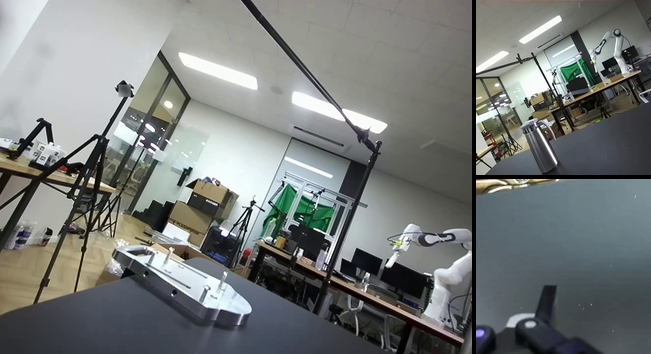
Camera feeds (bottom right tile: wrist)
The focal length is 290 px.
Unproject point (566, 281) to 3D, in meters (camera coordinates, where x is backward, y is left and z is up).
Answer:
(-0.494, -0.005, -0.026)

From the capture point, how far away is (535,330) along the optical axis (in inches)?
4.45

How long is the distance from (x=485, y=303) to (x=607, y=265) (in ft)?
0.733

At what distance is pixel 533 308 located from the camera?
1.686 feet

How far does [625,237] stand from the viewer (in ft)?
1.522

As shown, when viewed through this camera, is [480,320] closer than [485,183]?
Yes

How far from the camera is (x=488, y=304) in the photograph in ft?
1.717

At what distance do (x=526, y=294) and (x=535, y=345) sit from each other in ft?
1.339

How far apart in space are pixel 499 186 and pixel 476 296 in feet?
2.780

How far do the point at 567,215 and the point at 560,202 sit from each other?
2.4 centimetres

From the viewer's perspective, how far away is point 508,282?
1.670ft

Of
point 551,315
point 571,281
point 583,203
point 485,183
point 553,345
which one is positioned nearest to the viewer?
point 553,345

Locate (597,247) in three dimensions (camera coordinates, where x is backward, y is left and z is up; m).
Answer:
(-0.474, -0.056, 0.030)

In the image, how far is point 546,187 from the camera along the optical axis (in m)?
0.463

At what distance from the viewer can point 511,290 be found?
51.1 centimetres

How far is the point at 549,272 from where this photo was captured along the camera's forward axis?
0.495 m

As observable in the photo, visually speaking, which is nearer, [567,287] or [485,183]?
[567,287]

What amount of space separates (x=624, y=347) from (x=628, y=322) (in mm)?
47

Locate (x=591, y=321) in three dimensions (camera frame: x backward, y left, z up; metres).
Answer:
(-0.504, -0.048, -0.095)

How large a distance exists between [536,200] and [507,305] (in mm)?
187

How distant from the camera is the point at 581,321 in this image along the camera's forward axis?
0.507m

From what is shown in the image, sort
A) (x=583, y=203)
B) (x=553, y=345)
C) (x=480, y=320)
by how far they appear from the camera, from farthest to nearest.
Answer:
(x=480, y=320) → (x=583, y=203) → (x=553, y=345)

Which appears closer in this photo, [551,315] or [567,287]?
[551,315]
